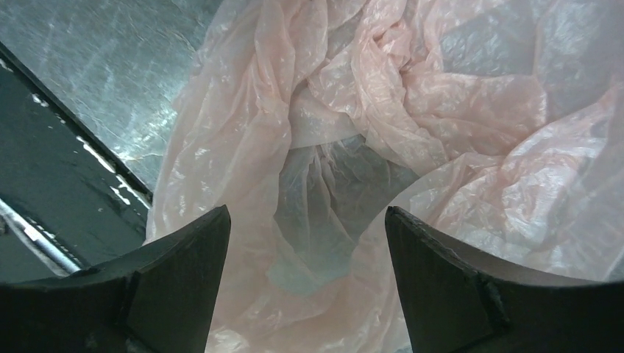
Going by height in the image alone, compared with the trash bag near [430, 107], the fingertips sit lower.
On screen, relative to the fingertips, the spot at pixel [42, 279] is lower.
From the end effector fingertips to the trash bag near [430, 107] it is 112mm.
